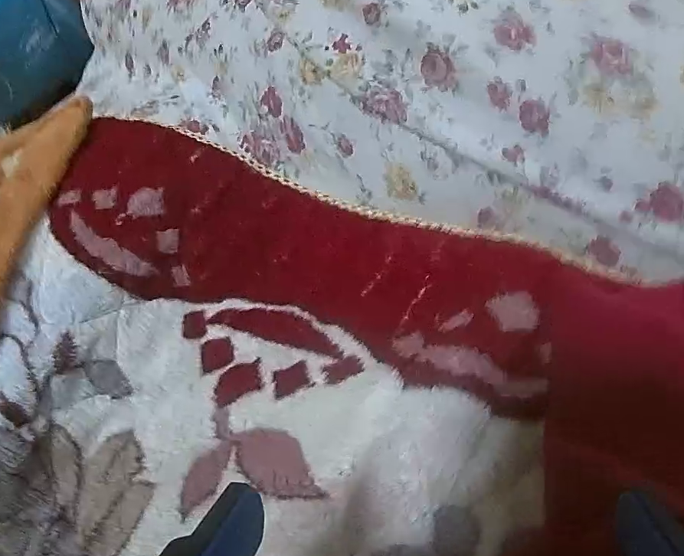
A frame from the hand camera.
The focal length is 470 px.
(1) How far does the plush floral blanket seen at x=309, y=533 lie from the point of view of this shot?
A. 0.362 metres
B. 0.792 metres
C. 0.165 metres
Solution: C
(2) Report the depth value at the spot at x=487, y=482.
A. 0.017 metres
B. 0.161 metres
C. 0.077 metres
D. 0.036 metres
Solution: B
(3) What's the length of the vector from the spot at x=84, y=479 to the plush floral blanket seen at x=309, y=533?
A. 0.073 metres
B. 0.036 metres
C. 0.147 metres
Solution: C
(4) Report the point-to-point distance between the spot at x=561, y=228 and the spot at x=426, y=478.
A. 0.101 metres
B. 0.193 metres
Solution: B
